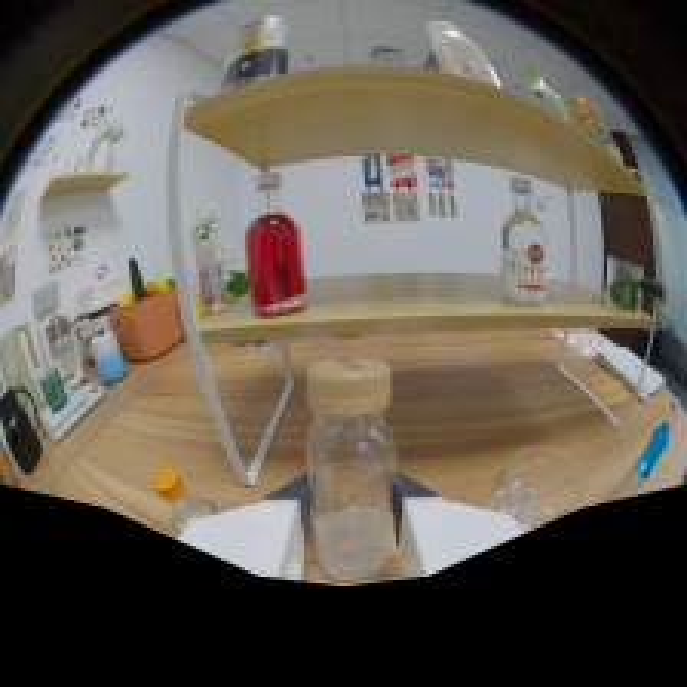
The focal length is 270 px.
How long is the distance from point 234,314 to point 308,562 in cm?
19.8

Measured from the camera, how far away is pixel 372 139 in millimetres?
217

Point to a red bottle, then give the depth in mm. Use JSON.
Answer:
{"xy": [277, 259], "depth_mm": 158}

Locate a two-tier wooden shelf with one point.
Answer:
(415, 115)

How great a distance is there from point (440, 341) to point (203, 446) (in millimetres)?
464

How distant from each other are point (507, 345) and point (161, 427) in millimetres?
638

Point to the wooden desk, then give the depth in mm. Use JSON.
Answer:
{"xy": [461, 415], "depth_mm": 303}

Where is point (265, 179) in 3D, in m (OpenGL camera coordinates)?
(-0.052, 0.110, -0.147)

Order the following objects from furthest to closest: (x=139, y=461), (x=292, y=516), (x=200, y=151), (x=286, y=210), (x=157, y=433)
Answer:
(x=286, y=210), (x=200, y=151), (x=157, y=433), (x=139, y=461), (x=292, y=516)

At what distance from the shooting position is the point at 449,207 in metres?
1.690

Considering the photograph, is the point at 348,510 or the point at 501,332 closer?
the point at 348,510

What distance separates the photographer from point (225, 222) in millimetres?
1551

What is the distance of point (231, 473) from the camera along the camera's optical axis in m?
0.238

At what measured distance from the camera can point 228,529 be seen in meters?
0.066

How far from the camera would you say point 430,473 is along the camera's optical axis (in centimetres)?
22.6

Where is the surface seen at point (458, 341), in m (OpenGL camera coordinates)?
(0.237, 0.007, -0.520)

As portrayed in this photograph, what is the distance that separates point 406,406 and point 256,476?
20.3 centimetres

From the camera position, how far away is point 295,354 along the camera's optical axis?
20.53 inches

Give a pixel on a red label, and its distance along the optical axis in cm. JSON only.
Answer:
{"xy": [525, 259], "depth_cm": 14.7}

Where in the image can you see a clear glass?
(538, 489)

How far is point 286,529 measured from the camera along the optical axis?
0.072 metres

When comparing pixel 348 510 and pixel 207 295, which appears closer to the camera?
pixel 348 510

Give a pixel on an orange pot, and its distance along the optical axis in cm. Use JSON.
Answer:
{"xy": [148, 323], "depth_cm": 50.4}
